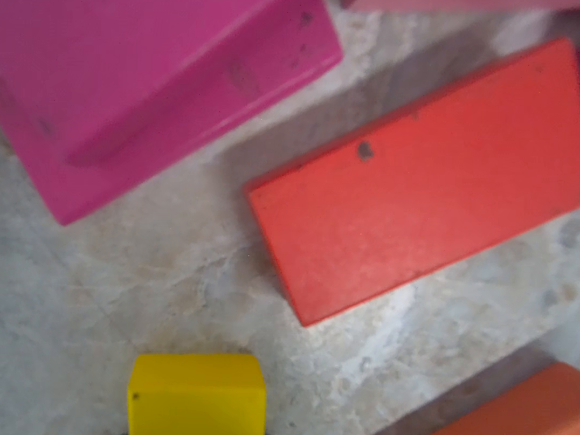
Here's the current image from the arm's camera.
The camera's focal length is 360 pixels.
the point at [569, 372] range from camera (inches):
4
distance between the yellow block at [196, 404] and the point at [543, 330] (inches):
3
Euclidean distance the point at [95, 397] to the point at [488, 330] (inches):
4
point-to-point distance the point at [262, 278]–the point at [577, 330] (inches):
3
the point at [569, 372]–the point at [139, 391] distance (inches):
4
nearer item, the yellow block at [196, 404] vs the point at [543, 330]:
yellow block at [196, 404]
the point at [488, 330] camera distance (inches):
4
